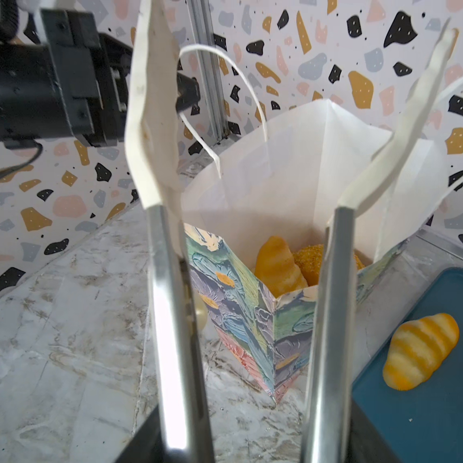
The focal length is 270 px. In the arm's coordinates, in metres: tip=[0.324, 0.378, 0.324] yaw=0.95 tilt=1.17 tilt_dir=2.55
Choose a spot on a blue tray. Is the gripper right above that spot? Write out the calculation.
Blue tray: pixel (449, 426)
Spot straight below the gripper: (274, 459)
Offset right in the picture ≈ 0.213 m
Offset up in the picture ≈ 0.025 m
Picture right, in the arm's axes = (cos(yaw), sin(yaw)) = (cos(0.95), sin(0.95)) = (0.582, 0.813)
Picture up, in the arm's axes = (-sin(yaw), cos(yaw)) = (-0.813, 0.582)
Move = offset right * picture right + offset up * picture up = 0.213 * (0.582, 0.813) + 0.025 * (-0.813, 0.582) = (0.104, 0.188) m
Target = tip + move = (0.324, 0.378) + (0.104, 0.188) = (0.428, 0.566) m
Length of the move = sqrt(0.104^2 + 0.188^2) = 0.215 m
Lined up (within 0.02 m)? 0.215 >= 0.02, so no
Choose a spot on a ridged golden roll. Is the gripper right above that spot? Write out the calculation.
Ridged golden roll: pixel (425, 339)
Spot straight below the gripper: (274, 459)
Offset right in the picture ≈ 0.206 m
Offset up in the picture ≈ 0.111 m
Picture right, in the arm's axes = (cos(yaw), sin(yaw)) = (cos(0.95), sin(0.95)) = (0.582, 0.813)
Picture up, in the arm's axes = (-sin(yaw), cos(yaw)) = (-0.813, 0.582)
Move = offset right * picture right + offset up * picture up = 0.206 * (0.582, 0.813) + 0.111 * (-0.813, 0.582) = (0.030, 0.232) m
Target = tip + move = (0.324, 0.378) + (0.030, 0.232) = (0.354, 0.610) m
Length of the move = sqrt(0.030^2 + 0.232^2) = 0.234 m
Lined up (within 0.02 m)? 0.234 >= 0.02, so no
